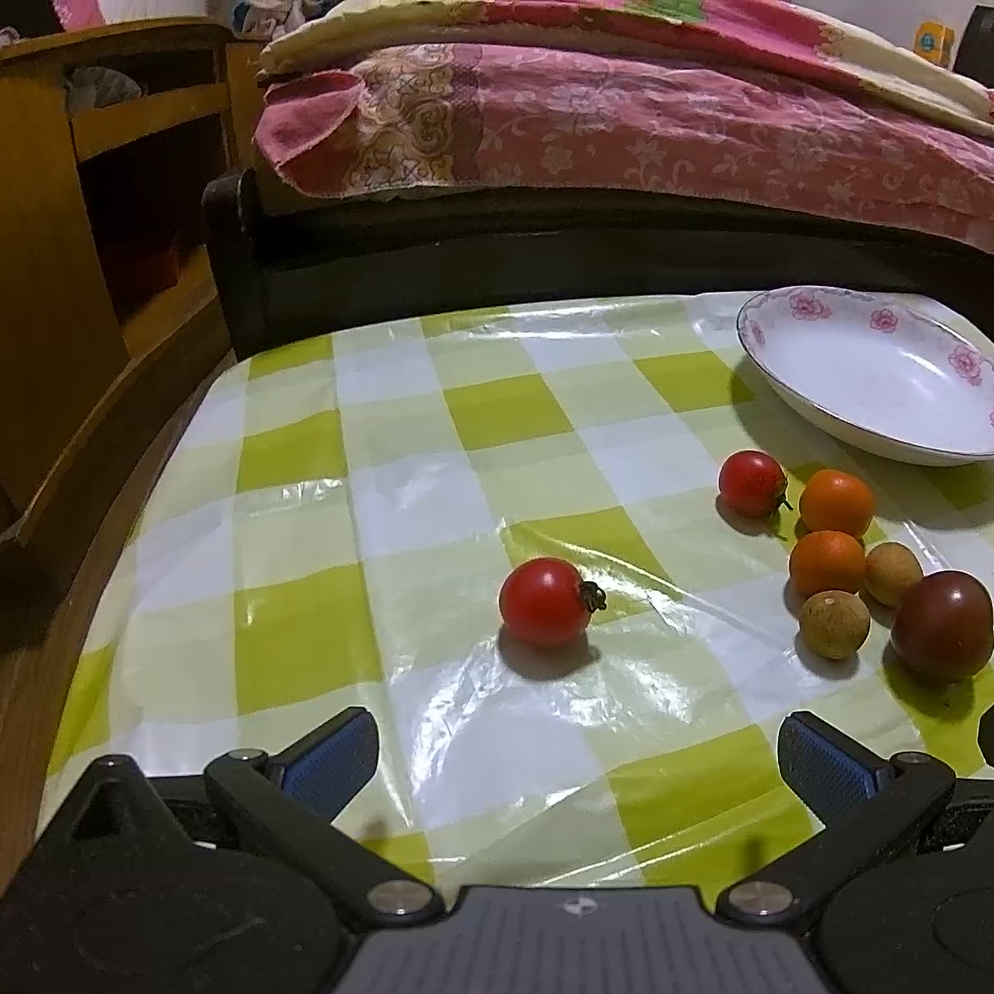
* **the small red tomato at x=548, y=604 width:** 3.0 cm
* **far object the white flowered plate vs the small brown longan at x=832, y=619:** the white flowered plate
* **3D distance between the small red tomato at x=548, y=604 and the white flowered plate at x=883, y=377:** 27.8 cm
